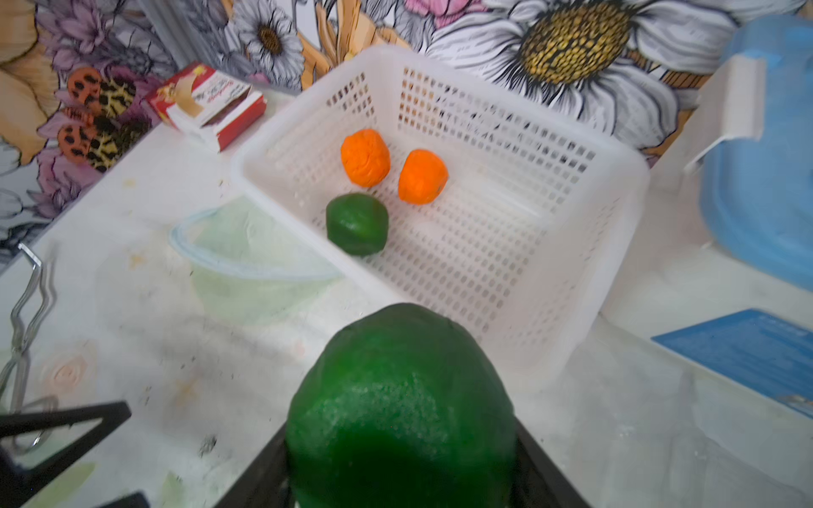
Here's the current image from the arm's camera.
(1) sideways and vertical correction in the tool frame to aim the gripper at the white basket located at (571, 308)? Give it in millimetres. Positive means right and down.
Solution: +128, +36
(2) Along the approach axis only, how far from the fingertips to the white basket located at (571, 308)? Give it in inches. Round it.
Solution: 5
